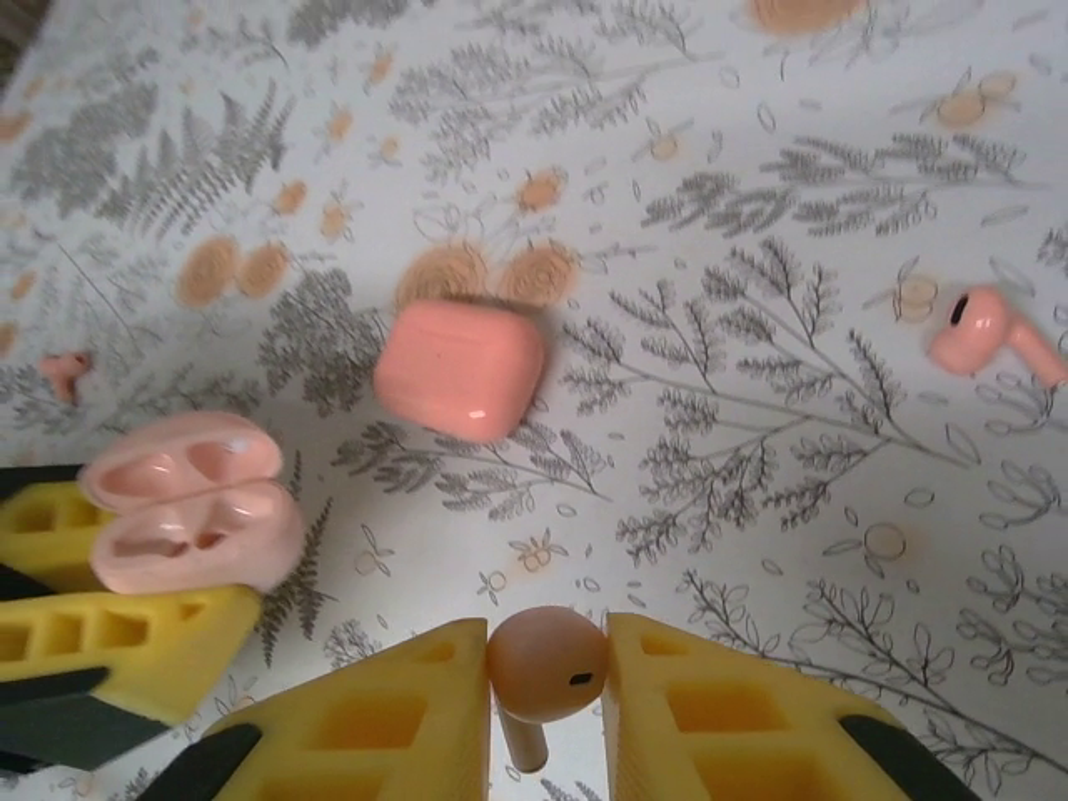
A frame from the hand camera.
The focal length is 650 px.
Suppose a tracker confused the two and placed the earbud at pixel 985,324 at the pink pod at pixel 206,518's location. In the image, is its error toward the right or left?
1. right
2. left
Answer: 2
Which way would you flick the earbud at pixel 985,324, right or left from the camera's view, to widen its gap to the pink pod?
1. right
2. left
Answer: 1
